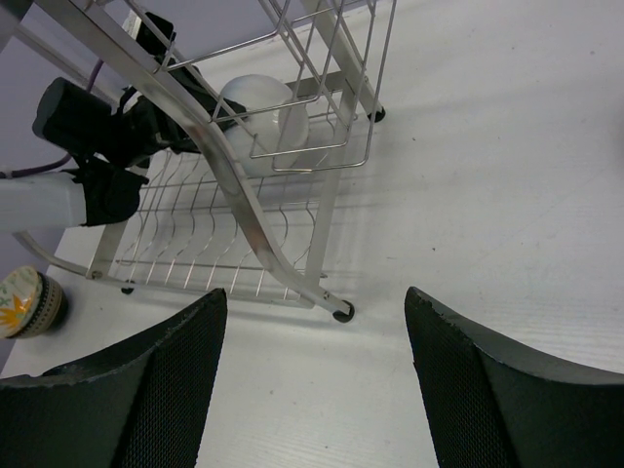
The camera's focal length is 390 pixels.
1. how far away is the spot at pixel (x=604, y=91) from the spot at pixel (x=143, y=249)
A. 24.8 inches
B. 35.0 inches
A
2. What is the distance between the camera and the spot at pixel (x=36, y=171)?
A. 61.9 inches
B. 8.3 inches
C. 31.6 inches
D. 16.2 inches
D
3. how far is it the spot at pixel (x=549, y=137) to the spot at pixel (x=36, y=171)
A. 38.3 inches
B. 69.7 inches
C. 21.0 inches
C
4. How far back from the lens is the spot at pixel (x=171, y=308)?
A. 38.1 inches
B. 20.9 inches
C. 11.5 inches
B
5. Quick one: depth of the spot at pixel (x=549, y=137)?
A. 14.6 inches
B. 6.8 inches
A
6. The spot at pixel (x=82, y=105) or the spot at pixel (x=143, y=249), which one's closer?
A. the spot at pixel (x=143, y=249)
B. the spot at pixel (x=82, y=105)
B
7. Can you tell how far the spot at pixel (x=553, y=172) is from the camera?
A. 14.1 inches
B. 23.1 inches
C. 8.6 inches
A
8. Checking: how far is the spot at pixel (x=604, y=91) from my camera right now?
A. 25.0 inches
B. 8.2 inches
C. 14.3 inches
C
